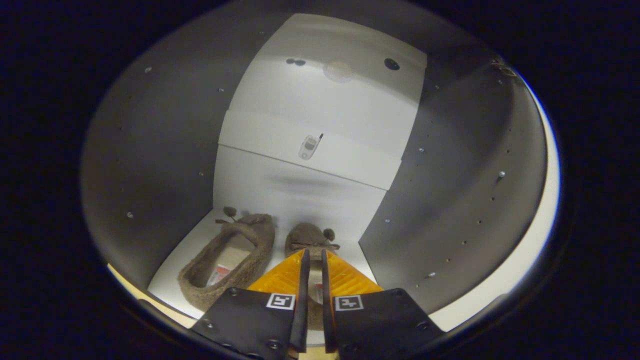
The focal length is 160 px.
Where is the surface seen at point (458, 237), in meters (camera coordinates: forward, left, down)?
(0.130, -0.151, 0.066)

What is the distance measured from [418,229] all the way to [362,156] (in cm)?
17.7

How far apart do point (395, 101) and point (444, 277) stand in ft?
1.125

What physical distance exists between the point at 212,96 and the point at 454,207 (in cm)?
37.3

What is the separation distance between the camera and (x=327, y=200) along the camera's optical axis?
0.320m

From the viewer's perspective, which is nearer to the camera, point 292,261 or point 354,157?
point 292,261

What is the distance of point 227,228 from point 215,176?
0.162m

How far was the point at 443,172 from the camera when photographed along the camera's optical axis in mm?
186

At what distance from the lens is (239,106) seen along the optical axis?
0.768 ft

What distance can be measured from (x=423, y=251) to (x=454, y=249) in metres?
0.054

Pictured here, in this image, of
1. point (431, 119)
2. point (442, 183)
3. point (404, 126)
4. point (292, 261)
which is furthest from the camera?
point (404, 126)

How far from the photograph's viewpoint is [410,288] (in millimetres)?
161

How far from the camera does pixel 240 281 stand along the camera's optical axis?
0.395 feet

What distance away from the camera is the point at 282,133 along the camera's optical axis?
0.869ft

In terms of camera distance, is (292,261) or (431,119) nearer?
(292,261)

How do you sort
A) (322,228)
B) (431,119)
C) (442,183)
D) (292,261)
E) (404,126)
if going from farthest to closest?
(322,228)
(404,126)
(431,119)
(442,183)
(292,261)

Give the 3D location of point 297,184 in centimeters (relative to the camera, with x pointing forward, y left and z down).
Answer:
(30.2, 5.1, -0.4)

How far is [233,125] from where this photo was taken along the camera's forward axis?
0.245 m

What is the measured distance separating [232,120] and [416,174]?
343 mm

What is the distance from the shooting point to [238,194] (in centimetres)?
29.7

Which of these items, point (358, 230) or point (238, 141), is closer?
point (238, 141)

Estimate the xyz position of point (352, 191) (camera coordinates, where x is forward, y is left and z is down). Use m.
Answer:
(0.317, -0.055, 0.011)

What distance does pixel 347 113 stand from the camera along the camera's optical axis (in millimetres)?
264
